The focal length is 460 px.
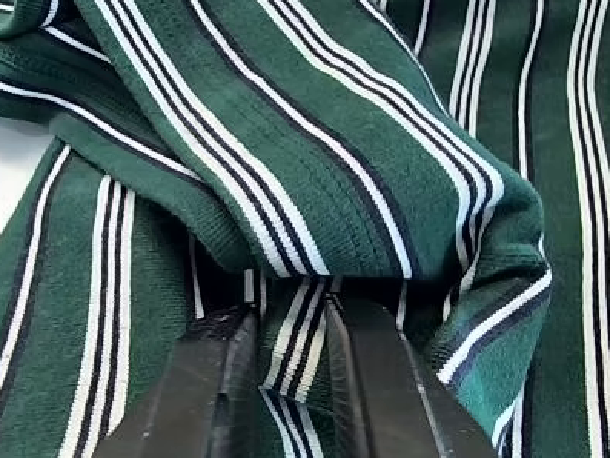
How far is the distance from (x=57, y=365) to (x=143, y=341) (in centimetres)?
1.9

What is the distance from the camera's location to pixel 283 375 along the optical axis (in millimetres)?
89

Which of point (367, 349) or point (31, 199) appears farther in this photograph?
point (31, 199)

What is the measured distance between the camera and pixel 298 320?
0.095m

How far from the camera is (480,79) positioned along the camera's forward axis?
0.553 feet

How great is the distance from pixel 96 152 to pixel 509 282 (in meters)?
0.110

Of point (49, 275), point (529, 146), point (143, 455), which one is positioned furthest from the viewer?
point (529, 146)

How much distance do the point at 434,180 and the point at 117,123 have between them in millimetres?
88

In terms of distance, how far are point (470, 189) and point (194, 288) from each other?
64mm

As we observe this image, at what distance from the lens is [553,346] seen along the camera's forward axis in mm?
117

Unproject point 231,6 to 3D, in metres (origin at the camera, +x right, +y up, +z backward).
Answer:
(-0.021, 0.061, -0.138)

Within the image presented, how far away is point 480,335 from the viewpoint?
0.306ft

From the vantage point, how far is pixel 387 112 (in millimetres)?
112

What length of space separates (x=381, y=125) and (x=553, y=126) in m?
0.076

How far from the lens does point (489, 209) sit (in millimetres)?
105

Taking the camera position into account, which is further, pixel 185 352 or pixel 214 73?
pixel 214 73

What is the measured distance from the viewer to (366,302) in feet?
0.301

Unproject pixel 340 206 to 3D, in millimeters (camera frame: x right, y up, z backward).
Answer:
(7, 4, -95)

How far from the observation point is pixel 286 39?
133 mm

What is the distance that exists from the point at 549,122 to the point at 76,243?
144 millimetres

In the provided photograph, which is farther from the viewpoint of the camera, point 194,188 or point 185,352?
point 194,188

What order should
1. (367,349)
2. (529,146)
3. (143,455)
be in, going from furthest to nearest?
(529,146) > (367,349) > (143,455)

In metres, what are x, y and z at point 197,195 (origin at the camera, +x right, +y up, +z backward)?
(-0.025, 0.008, -0.106)
